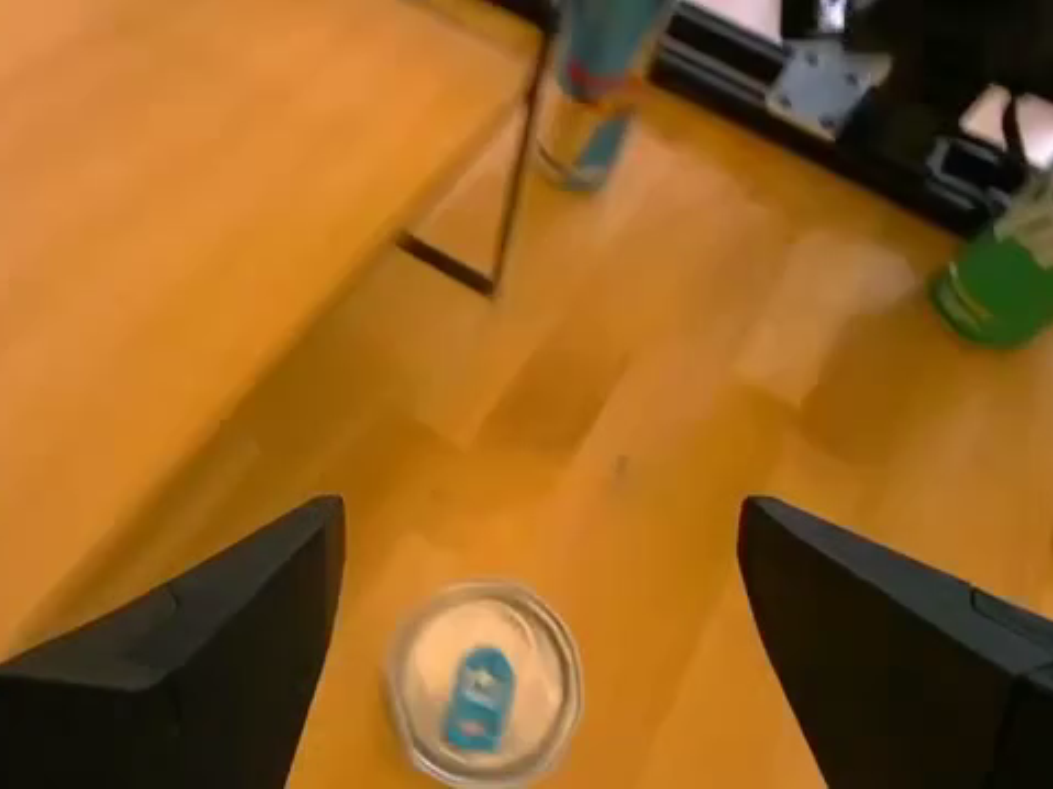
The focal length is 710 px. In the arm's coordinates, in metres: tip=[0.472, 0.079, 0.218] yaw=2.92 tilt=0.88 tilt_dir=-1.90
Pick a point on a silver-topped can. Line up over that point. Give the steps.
Silver-topped can: pixel (482, 680)
Spot straight below the gripper: (470, 644)
Gap right in the picture ≈ 0.003 m
Gap up in the picture ≈ -0.009 m
Picture right, in the arm's axes = (cos(yaw), sin(yaw)) = (cos(2.92), sin(2.92)) = (-0.976, 0.220)
Picture up, in the arm's axes = (-sin(yaw), cos(yaw)) = (-0.220, -0.976)
Move = gap right × picture right + gap up × picture up = 0.003 × (-0.976, 0.220) + (-0.009) × (-0.220, -0.976) = (-0.001, 0.009) m
Target = tip + move = (0.472, 0.079) + (-0.001, 0.009) = (0.471, 0.088) m
Distance to move = √((-0.001)² + 0.009²) = 0.009 m
Lined up before moving (within 0.02 m)? 0.009 < 0.02, so yes
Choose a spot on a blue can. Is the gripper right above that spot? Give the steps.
Blue can: pixel (599, 97)
Spot straight below the gripper: (470, 644)
Gap right in the picture ≈ 0.074 m
Gap up in the picture ≈ 0.289 m
Picture right, in the arm's axes = (cos(yaw), sin(yaw)) = (cos(2.92), sin(2.92)) = (-0.976, 0.220)
Picture up, in the arm's axes = (-sin(yaw), cos(yaw)) = (-0.220, -0.976)
Move = gap right × picture right + gap up × picture up = 0.074 × (-0.976, 0.220) + 0.289 × (-0.220, -0.976) = (-0.136, -0.266) m
Target = tip + move = (0.472, 0.079) + (-0.136, -0.266) = (0.336, -0.187) m
Distance to move = √((-0.136)² + (-0.266)²) = 0.299 m
Lined up (within 0.02 m)? 0.299 ≥ 0.02, so no
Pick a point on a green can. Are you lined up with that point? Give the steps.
Green can: pixel (1038, 240)
Spot straight below the gripper: (470, 644)
Gap right in the picture ≈ 0.293 m
Gap up in the picture ≈ 0.209 m
Picture right, in the arm's axes = (cos(yaw), sin(yaw)) = (cos(2.92), sin(2.92)) = (-0.976, 0.220)
Picture up, in the arm's axes = (-sin(yaw), cos(yaw)) = (-0.220, -0.976)
Move = gap right × picture right + gap up × picture up = 0.293 × (-0.976, 0.220) + 0.209 × (-0.220, -0.976) = (-0.332, -0.140) m
Target = tip + move = (0.472, 0.079) + (-0.332, -0.140) = (0.140, -0.061) m
Distance to move = √((-0.332)² + (-0.140)²) = 0.360 m
Lined up (within 0.02 m)? 0.360 ≥ 0.02, so no
